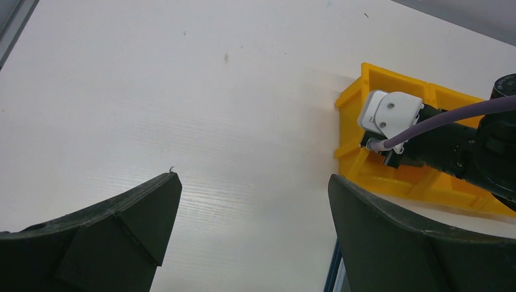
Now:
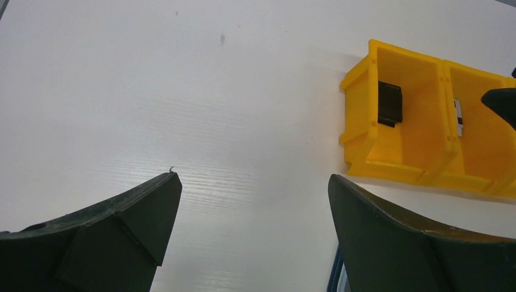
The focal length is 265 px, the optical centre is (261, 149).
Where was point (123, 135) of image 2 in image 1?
[130, 144]
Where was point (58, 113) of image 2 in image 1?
[69, 121]
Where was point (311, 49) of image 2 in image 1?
[308, 70]
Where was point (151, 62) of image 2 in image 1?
[159, 77]
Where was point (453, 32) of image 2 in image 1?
[438, 58]
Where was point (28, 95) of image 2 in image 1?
[42, 103]
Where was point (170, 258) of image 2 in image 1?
[170, 264]
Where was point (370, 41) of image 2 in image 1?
[362, 64]
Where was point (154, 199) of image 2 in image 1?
on the gripper
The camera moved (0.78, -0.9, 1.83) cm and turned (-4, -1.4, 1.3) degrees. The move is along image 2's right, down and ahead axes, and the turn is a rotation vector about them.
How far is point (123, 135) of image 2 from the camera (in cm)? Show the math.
Match in image 1: (130, 144)
Lens distortion: small
Without the rotation = (130, 144) rotated by (4, 1.4, -1.3) degrees = (137, 128)
Parallax in x = 137 - 123 = 14 px
Pixels from centre = 137 - 261 = -124 px
Depth = (focal length × move right - pixels from centre × move ahead) / parallax = (265 × 0.78 - (-124) × 1.83) / 14 = (206.7 - (-226.92)) / 14 = 433.62 / 14 = 31.0 cm
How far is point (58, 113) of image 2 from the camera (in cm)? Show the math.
Match in image 1: (69, 121)
Lens distortion: small
Without the rotation = (69, 121) rotated by (4, 1.4, -1.3) degrees = (76, 107)
Parallax in x = 76 - 58 = 18 px
Pixels from centre = 76 - 261 = -185 px
Depth = (focal length × move right - pixels from centre × move ahead) / parallax = (265 × 0.78 - (-185) × 1.83) / 18 = (206.7 - (-338.55)) / 18 = 545.25 / 18 = 30.3 cm
